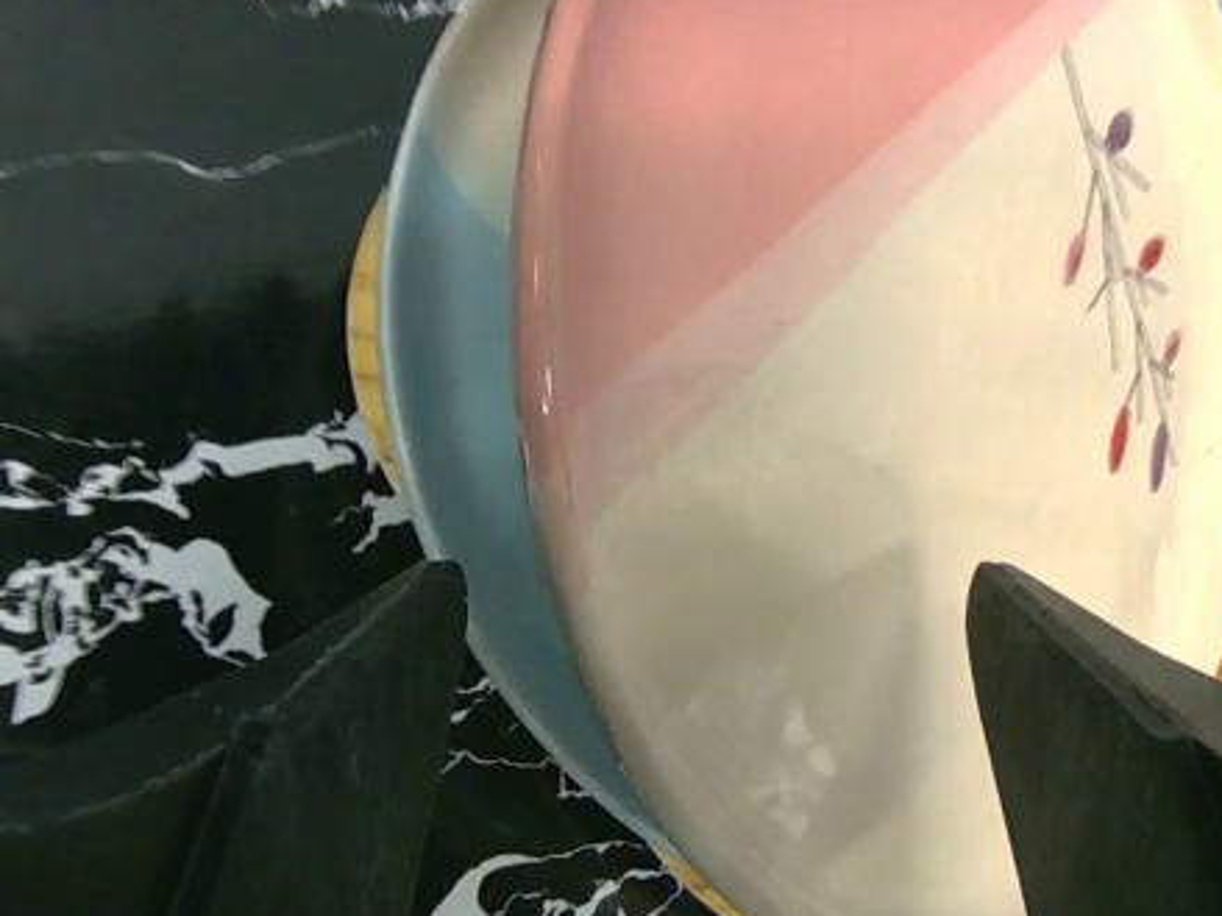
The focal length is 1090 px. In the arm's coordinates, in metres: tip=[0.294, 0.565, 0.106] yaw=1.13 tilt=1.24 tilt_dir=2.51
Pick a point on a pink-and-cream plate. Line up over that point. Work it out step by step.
Pink-and-cream plate: at (894, 243)
Going straight down, the gripper lands at: (710, 590)
Offset right in the image ≈ 0.024 m
Offset up in the image ≈ 0.051 m
Image right, in the arm's axes = (cos(yaw), sin(yaw)) = (cos(1.13), sin(1.13)) = (0.427, 0.904)
Image up, in the arm's axes = (-sin(yaw), cos(yaw)) = (-0.904, 0.427)
Move = offset right * image right + offset up * image up = 0.024 * (0.427, 0.904) + 0.051 * (-0.904, 0.427) = (-0.036, 0.043) m
Goal = tip + move = (0.294, 0.565) + (-0.036, 0.043) = (0.258, 0.608) m
Distance to move = sqrt((-0.036)^2 + 0.043^2) = 0.056 m
Already lined up (within 0.02 m)? 0.056 >= 0.02, so no
